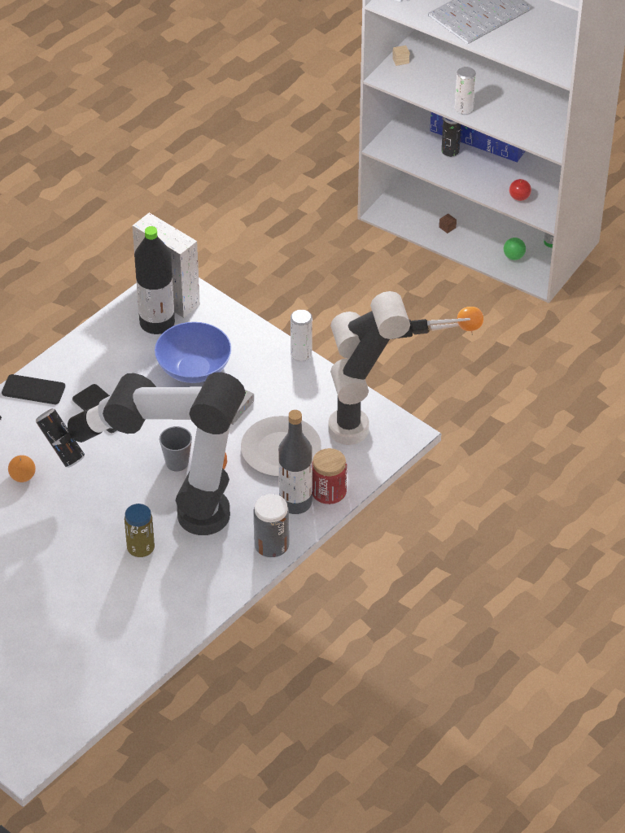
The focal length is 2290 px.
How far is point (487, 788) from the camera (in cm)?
555.7
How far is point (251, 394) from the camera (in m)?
5.489
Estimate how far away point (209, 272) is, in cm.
675.8
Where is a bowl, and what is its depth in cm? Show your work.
Pixel: (193, 351)
Edge pixels: (155, 352), (230, 352)
Apparent size = 230 - 155 = 75 px
Physical size ~ 18.4 cm
Depth = focal length * physical size / apparent size = 2290 * 18.4 / 75 = 561.8 cm
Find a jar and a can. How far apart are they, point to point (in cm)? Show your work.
Jar: at (271, 525), depth ~ 510.0 cm
Can: at (54, 433), depth ~ 522.0 cm
Difference in the image plane ~ 53.8 cm
Depth difference = 522.0 - 510.0 = 12.0 cm
Total distance = sqrt(difference in the image plane**2 + depth difference**2) = sqrt(53.8**2 + 12.0**2) = 55.1 cm
